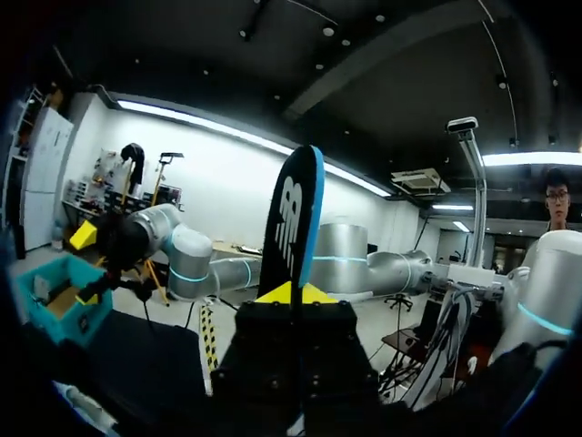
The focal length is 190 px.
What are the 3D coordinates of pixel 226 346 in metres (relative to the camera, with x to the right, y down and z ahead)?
(-0.658, 1.270, 1.439)

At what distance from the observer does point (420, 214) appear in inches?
202.23

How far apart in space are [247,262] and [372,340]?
7.969 feet

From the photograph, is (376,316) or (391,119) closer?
(391,119)

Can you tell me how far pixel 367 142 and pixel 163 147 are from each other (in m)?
3.846

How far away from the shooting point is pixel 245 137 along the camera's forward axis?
2.815m

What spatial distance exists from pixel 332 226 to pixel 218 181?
2932mm

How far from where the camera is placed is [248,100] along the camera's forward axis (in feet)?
9.077

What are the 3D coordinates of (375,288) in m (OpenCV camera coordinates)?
(0.175, 0.161, 0.372)

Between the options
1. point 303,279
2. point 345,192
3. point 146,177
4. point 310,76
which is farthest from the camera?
point 345,192

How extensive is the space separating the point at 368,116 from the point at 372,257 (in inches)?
120.02

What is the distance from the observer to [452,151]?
2.558 meters

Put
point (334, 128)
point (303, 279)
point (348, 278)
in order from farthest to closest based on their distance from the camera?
point (334, 128) → point (348, 278) → point (303, 279)

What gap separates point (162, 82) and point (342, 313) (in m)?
3.712

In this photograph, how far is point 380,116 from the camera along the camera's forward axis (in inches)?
103.30

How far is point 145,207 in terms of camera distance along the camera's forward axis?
2.134 metres

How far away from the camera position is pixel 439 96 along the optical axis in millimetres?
1602

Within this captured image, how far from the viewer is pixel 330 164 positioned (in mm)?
3381

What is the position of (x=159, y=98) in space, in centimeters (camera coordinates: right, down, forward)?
(-216.8, -184.7, 206.2)

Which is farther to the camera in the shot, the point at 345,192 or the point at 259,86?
the point at 345,192

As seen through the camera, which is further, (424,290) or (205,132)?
(205,132)

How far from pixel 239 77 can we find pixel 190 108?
35.94 inches

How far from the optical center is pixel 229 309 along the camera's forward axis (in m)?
2.233
